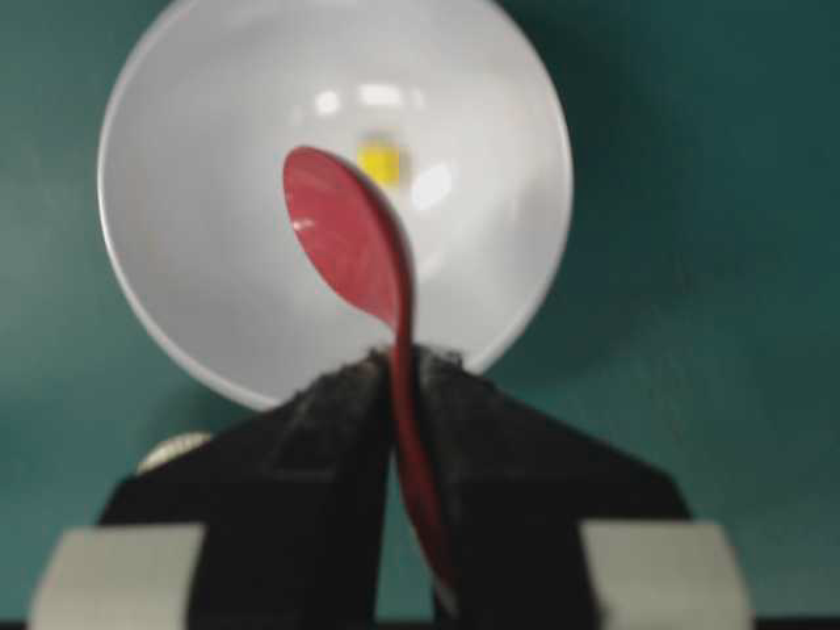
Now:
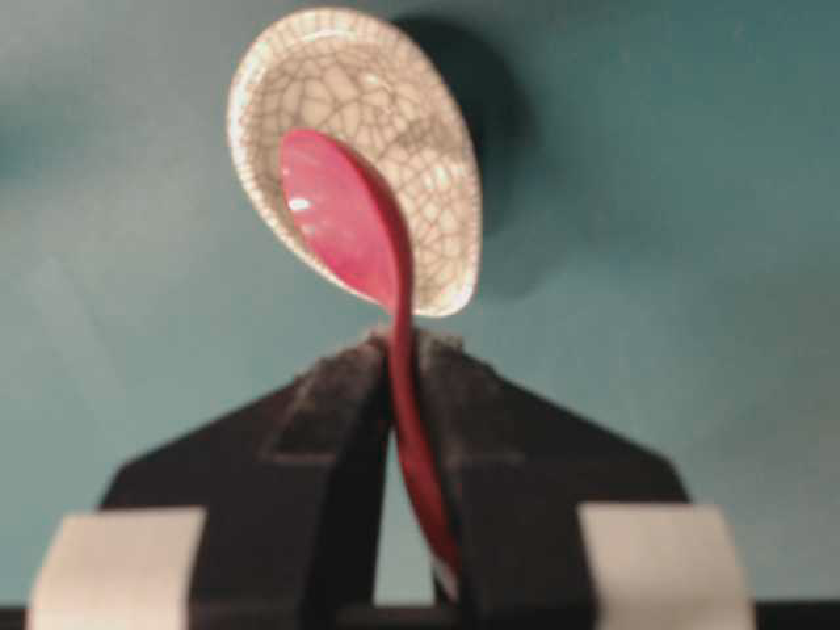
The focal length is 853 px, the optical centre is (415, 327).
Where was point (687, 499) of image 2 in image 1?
on the gripper
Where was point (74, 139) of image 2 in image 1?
out of view
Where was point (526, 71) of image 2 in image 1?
hidden
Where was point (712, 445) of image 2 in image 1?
out of view
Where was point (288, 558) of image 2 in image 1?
on the gripper
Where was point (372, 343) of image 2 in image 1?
on the gripper
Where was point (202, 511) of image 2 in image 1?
on the gripper
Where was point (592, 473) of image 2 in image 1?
on the gripper
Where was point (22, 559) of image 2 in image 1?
out of view
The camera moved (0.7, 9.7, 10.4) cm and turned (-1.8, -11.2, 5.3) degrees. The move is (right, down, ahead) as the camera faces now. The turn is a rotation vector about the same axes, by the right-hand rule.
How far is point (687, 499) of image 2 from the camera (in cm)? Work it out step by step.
In image 1: it moves with the camera, so can't triangulate
Estimated depth ≈ 8.4 cm
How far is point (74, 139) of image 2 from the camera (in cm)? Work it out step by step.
In image 1: out of view, so can't triangulate
Estimated depth ≈ 27.4 cm
